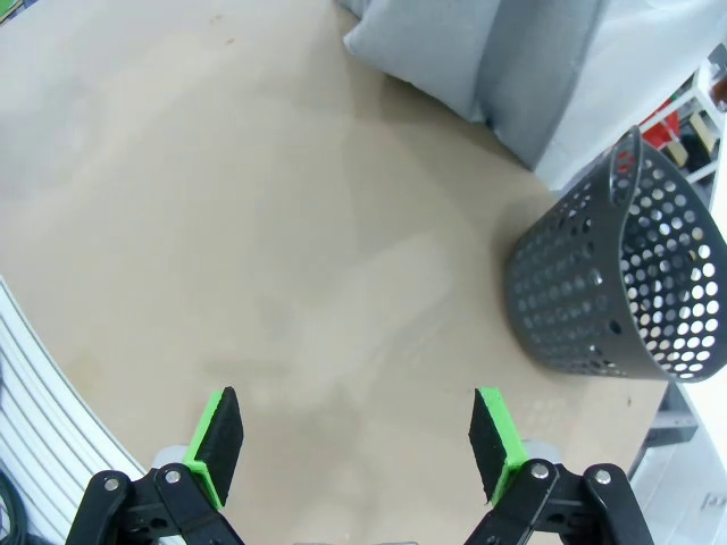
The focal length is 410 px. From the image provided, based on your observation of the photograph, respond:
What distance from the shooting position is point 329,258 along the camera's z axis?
1.404 feet

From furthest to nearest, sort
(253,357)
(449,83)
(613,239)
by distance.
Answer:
(449,83) > (253,357) > (613,239)

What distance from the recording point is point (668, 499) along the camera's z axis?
3.678 ft

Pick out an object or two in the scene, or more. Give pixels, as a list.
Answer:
- black mesh basket (612, 283)

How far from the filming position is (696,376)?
31.0 centimetres

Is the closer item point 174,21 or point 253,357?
point 253,357

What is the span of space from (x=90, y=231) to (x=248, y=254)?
178mm

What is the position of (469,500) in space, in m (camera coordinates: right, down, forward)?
(0.117, 0.240, 0.403)

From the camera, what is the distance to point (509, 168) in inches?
20.59

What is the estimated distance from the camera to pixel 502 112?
18.72 inches

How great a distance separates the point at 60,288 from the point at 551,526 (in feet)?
1.470

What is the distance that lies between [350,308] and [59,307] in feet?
1.010

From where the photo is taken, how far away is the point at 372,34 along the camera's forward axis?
1.345ft

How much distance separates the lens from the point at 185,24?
1.490ft

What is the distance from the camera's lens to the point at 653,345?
41.8 centimetres

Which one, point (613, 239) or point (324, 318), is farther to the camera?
point (324, 318)

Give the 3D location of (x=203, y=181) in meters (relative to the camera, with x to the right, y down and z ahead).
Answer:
(-0.172, -0.110, 0.412)

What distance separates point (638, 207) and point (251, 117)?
18.26 inches
